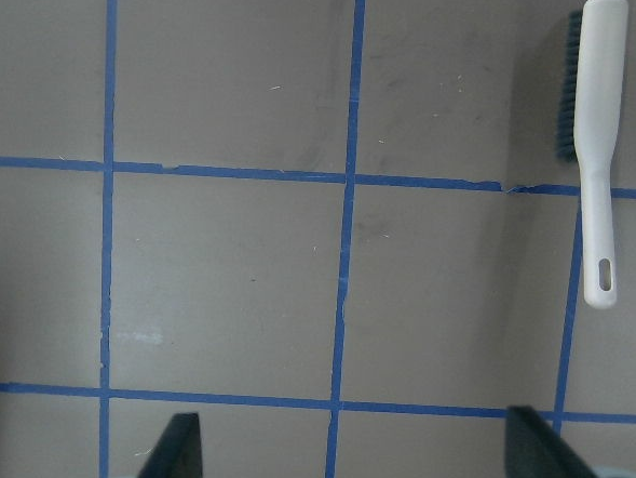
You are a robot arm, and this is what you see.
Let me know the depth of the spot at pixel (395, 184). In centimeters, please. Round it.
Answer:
51 centimeters.
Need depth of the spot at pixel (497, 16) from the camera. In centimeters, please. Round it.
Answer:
49 centimeters.
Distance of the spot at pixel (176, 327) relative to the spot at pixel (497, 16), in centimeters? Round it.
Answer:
45 centimeters.
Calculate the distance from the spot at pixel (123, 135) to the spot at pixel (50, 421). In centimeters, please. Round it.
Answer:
31 centimeters.
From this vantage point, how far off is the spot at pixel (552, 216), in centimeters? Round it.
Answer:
51 centimeters.
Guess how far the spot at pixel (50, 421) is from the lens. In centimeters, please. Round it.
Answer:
53 centimeters.
